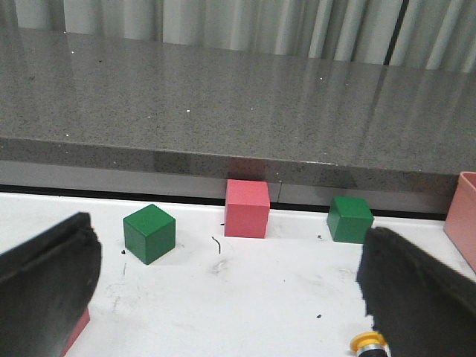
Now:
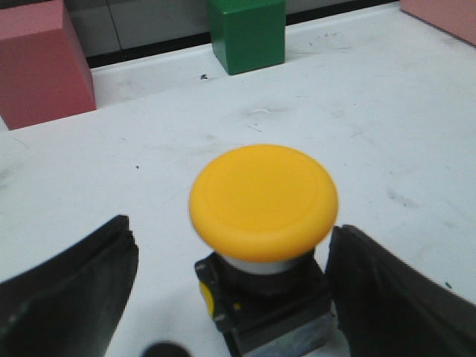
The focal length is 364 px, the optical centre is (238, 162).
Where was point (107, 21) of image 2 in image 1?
[278, 190]
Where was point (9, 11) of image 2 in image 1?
[242, 182]
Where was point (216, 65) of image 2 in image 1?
[327, 230]
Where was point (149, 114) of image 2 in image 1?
[290, 251]
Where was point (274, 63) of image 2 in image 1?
[359, 242]
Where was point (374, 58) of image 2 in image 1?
hidden
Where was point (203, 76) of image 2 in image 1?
[319, 236]
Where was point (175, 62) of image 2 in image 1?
[305, 220]
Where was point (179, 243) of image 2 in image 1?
[301, 326]
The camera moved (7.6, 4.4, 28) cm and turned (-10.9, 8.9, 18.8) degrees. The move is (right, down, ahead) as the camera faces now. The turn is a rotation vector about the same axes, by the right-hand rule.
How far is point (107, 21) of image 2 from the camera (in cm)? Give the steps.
Match in image 1: (278, 190)
Lens distortion: small
With the camera's turn undone = (278, 190) rotated by (10.9, -8.9, -18.8) degrees = (218, 116)
Parallax in x = 218 − 107 = 111 px
Pixels from centre = 218 − 238 = -20 px
Depth = (focal length × move right − pixels from centre × move ahead) / parallax = (364 × 7.6 − (-20) × 28) / 111 = (2766.4 − (-560)) / 111 = 3326.4 / 111 = 30.0 cm
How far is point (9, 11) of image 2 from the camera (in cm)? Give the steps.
Match in image 1: (242, 182)
Lens distortion: small
With the camera's turn undone = (242, 182) rotated by (10.9, -8.9, -18.8) degrees = (181, 120)
Parallax in x = 181 − 9 = 172 px
Pixels from centre = 181 − 238 = -57 px
Depth = (focal length × move right − pixels from centre × move ahead) / parallax = (364 × 7.6 − (-57) × 28) / 172 = (2766.4 − (-1596)) / 172 = 4362.4 / 172 = 25.4 cm
